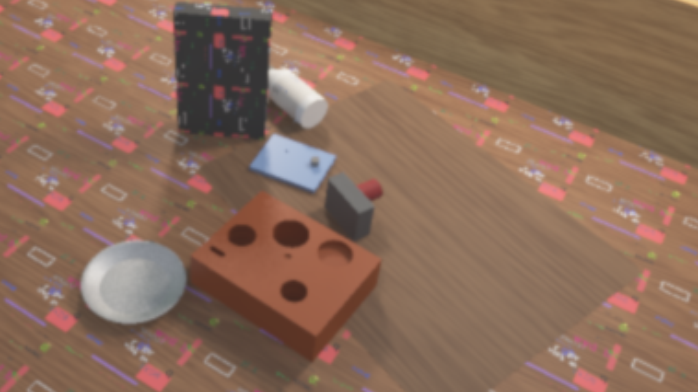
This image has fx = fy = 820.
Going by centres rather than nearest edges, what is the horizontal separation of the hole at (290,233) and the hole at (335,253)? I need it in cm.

approx. 6.6 centimeters

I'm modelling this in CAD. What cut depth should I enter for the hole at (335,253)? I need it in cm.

approx. 1.1 centimeters

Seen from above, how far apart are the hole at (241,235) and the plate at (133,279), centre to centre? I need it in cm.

approx. 14.8 centimeters

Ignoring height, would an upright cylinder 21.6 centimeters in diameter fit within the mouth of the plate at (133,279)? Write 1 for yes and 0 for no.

0

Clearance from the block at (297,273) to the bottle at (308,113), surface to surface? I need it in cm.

approx. 19.9 centimeters

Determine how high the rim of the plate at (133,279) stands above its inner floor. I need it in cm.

approx. 1.2 centimeters

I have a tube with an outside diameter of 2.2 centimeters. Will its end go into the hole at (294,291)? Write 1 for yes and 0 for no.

1

